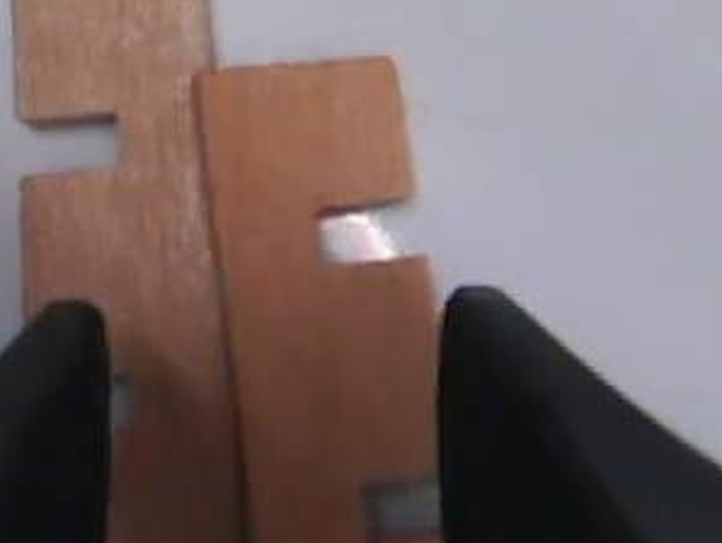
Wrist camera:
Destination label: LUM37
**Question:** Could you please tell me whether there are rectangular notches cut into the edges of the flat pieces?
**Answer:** Yes, there are.

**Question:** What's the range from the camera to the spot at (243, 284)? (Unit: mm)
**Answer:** 149 mm

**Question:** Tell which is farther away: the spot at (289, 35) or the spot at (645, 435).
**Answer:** The spot at (289, 35)

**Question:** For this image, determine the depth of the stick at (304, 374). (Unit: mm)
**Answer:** 148 mm

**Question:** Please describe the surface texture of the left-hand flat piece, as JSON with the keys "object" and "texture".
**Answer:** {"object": "left-hand flat piece", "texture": "fine wood grain"}

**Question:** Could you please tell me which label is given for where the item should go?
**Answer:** It's LUM37.

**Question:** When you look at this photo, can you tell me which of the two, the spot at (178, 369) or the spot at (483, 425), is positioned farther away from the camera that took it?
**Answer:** The spot at (178, 369)

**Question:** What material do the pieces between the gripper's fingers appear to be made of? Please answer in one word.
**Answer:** Wood

